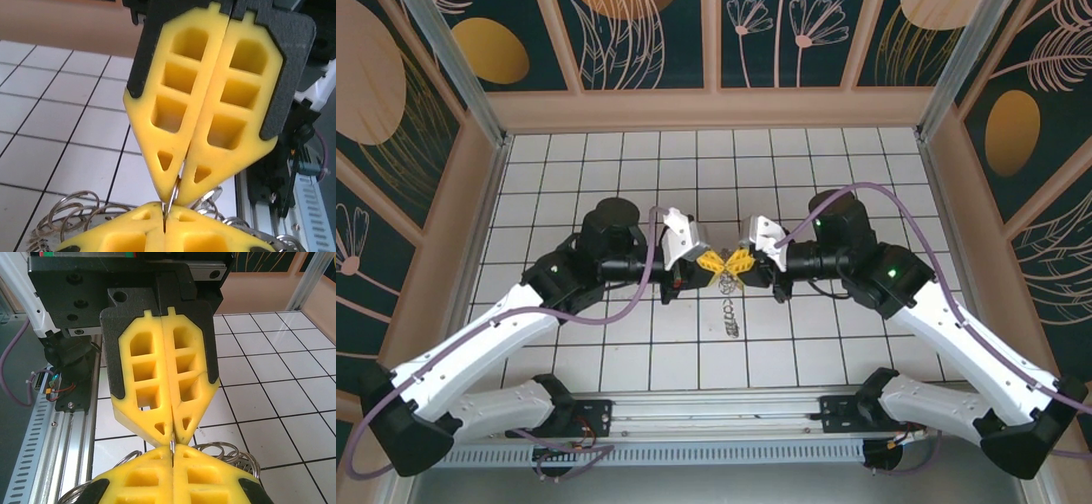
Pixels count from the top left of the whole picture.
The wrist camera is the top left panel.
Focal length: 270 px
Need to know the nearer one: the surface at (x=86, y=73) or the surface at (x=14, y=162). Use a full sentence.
Of the two, the surface at (x=86, y=73) and the surface at (x=14, y=162), the one nearest the camera is the surface at (x=14, y=162).
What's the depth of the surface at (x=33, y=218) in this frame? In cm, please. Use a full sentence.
The image puts the surface at (x=33, y=218) at a depth of 38.5 centimetres.
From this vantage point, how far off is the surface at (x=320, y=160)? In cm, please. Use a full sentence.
The distance from the camera to the surface at (x=320, y=160) is 50.5 centimetres.
